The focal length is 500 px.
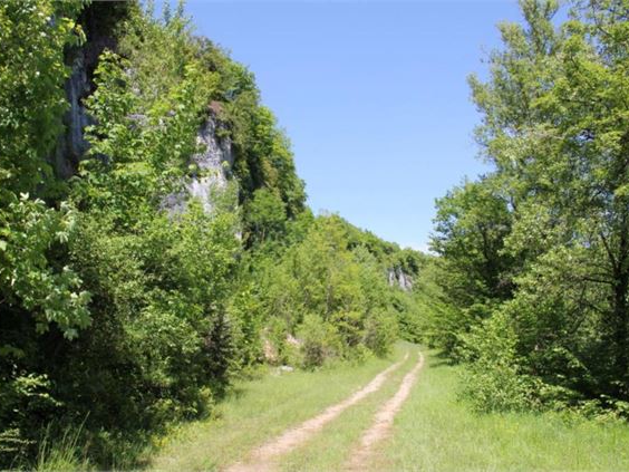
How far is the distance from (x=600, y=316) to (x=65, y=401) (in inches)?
580

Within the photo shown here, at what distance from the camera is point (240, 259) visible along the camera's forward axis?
3035cm

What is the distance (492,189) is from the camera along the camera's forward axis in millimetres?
24196

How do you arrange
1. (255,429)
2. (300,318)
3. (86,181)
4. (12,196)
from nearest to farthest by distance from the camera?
(12,196) → (86,181) → (255,429) → (300,318)

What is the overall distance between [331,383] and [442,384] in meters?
4.83

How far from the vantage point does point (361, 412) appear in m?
14.7

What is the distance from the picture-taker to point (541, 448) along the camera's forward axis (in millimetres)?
9464

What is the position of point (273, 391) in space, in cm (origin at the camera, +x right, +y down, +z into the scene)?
(-149, 564, 1822)

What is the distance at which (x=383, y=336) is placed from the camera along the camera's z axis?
39.8 metres

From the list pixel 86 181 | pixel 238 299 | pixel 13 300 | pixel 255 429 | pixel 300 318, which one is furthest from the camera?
pixel 300 318

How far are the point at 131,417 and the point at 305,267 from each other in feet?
76.2

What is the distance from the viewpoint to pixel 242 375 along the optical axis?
21225mm

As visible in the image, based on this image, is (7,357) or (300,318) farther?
(300,318)

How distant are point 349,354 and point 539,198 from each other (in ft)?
61.6

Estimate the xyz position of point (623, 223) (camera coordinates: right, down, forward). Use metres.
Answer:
(8.27, -0.33, 13.65)

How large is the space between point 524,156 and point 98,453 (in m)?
14.4

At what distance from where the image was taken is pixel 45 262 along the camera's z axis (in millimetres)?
5121

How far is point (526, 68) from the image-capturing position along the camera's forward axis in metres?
22.2

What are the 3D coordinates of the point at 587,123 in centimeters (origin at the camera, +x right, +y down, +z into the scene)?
(695, -287, 1300)

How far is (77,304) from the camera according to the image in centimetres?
524

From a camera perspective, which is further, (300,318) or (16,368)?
(300,318)

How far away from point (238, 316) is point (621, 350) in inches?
478

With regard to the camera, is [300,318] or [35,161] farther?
[300,318]
